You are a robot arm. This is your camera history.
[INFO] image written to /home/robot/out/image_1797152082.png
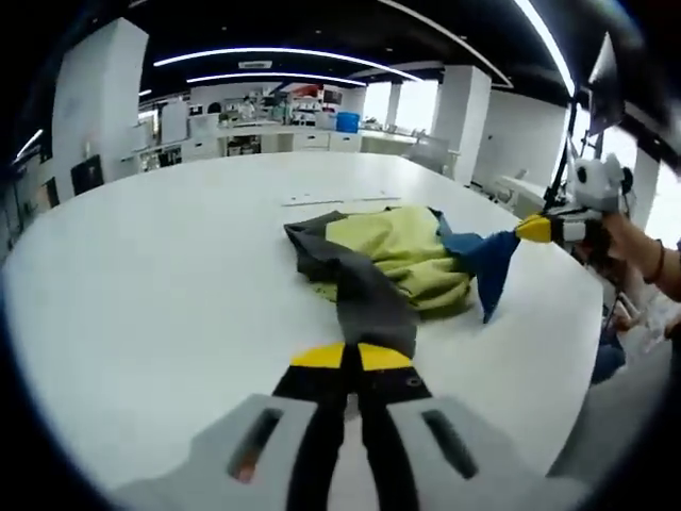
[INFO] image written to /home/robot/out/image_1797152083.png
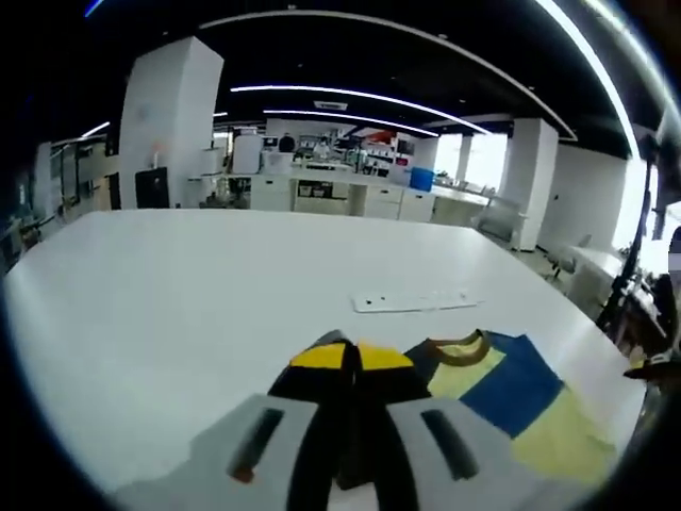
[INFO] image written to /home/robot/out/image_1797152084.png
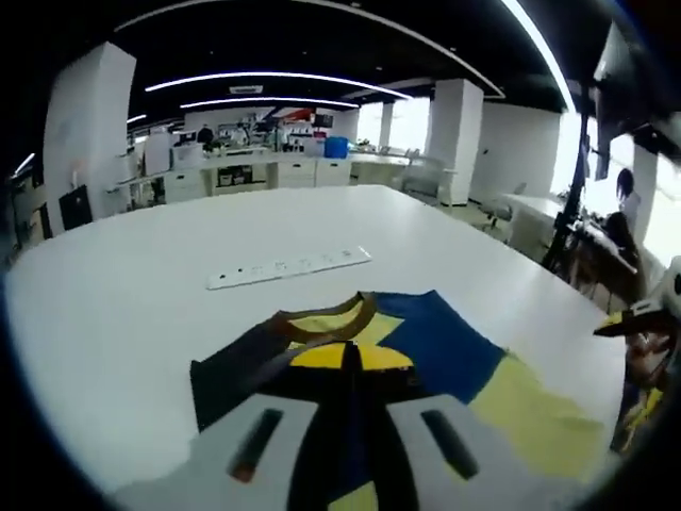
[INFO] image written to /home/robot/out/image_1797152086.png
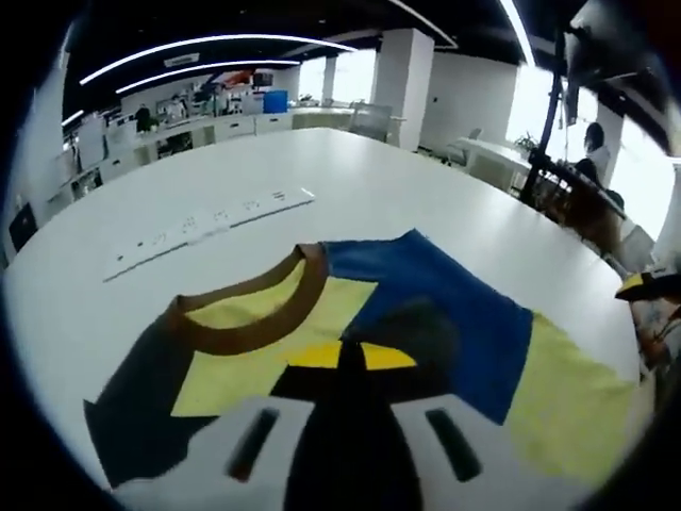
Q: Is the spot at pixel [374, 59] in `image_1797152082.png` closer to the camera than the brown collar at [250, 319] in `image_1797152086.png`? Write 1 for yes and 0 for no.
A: 0
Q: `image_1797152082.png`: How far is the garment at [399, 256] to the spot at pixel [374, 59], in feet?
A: 18.8
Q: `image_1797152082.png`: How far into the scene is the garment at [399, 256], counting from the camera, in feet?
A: 0.8
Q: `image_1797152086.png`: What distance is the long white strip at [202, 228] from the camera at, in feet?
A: 0.7
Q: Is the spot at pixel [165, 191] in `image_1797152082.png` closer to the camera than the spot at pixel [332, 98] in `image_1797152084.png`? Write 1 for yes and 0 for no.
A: 1
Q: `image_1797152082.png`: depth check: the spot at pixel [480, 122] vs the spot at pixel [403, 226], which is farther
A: spot at pixel [480, 122]
